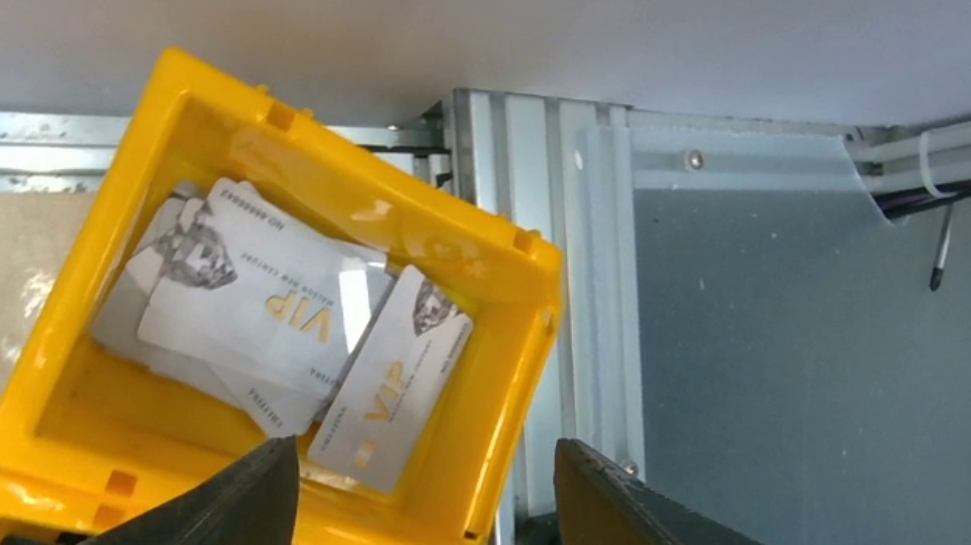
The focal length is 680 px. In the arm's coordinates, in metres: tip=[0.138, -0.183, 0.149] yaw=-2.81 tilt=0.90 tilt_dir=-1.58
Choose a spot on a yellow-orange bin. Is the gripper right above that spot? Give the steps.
Yellow-orange bin: at (493, 368)
Where the gripper would land: (308, 416)
Error right in the image ~ 0.075 m
Error up in the image ~ 0.019 m
Image right, in the arm's axes = (cos(yaw), sin(yaw)) = (cos(-2.81), sin(-2.81)) = (-0.946, -0.326)
Image up, in the arm's axes = (-sin(yaw), cos(yaw)) = (0.326, -0.946)
Move = error right * image right + error up * image up = 0.075 * (-0.946, -0.326) + 0.019 * (0.326, -0.946) = (-0.065, -0.042) m
Goal = tip + move = (0.138, -0.183) + (-0.065, -0.042) = (0.073, -0.225) m
Length of the move = sqrt((-0.065)**2 + (-0.042)**2) = 0.077 m
Lined up (within 0.02 m)? 0.077 >= 0.02, so no
